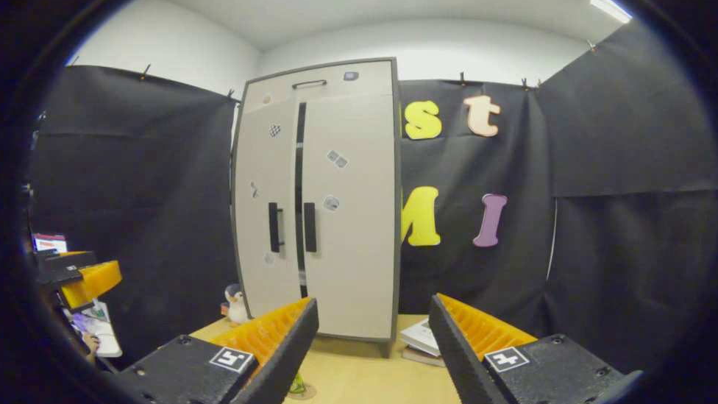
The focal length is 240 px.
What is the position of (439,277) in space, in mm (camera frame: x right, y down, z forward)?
(394, 418, 1057)

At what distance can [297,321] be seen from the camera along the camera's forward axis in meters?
0.112

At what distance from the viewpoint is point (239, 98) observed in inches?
56.83

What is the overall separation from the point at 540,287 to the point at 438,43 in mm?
1811

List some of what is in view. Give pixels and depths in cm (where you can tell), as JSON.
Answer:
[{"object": "thin dark slit", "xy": [299, 196], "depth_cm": 64.0}, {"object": "bottle", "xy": [296, 383]}]

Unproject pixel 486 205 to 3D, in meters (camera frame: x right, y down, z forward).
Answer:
(0.601, 0.016, 0.996)

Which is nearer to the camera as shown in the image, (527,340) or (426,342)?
(527,340)

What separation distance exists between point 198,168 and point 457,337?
1430mm

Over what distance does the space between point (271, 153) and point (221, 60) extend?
5.063ft

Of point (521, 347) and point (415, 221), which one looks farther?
point (415, 221)

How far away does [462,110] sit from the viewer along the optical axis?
104.1cm

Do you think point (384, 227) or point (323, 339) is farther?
point (323, 339)

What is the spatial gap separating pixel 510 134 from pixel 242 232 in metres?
1.263

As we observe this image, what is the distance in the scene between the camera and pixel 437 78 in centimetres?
112.4

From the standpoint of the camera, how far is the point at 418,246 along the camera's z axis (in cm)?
107.5

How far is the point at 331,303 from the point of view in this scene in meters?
0.620

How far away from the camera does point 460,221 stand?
1027 mm

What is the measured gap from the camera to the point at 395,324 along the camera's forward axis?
589 millimetres
